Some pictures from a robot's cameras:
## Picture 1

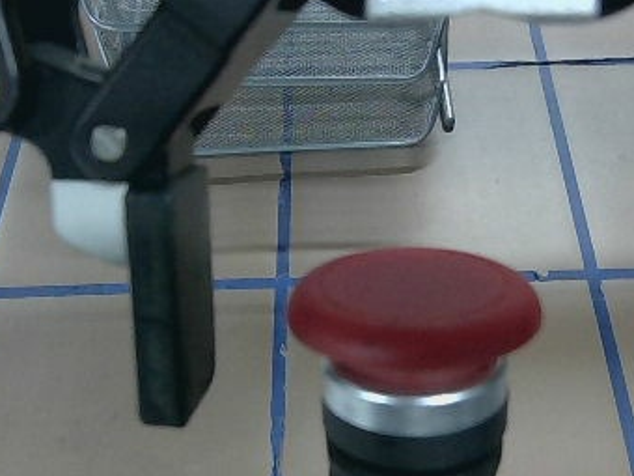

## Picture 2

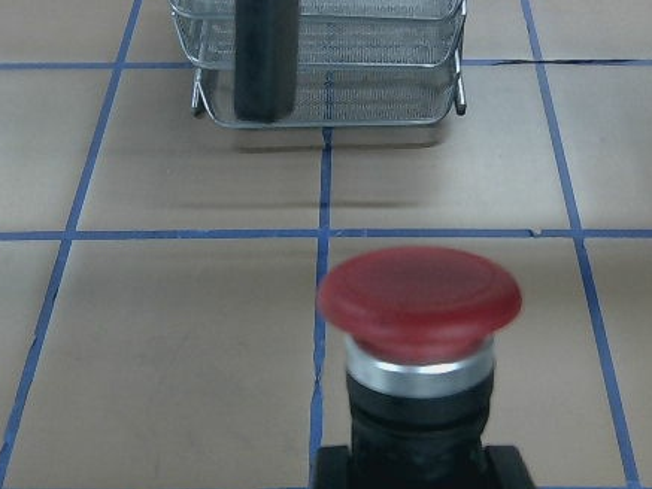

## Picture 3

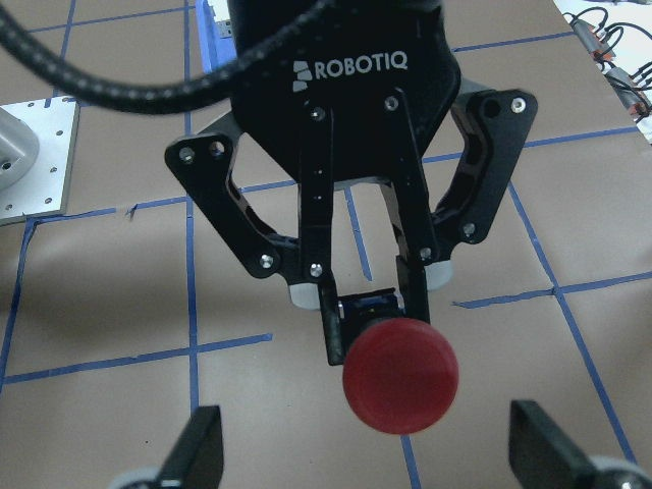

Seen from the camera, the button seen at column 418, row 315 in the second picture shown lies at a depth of 11.9 centimeters.
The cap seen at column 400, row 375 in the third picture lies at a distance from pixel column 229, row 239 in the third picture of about 8.3 centimeters.
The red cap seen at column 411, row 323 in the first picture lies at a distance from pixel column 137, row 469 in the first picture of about 50.1 centimeters.
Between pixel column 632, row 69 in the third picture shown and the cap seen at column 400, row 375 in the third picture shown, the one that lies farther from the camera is pixel column 632, row 69 in the third picture shown.
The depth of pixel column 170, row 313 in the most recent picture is 62.7 centimeters.
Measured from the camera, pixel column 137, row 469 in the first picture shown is 58.1 centimeters away.
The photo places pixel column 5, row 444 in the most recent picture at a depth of 55.4 centimeters.
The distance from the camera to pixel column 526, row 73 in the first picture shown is 79.5 centimeters.
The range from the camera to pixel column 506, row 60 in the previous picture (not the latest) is 78.0 centimeters.
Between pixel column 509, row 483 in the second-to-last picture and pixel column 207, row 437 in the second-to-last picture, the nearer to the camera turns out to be pixel column 509, row 483 in the second-to-last picture.
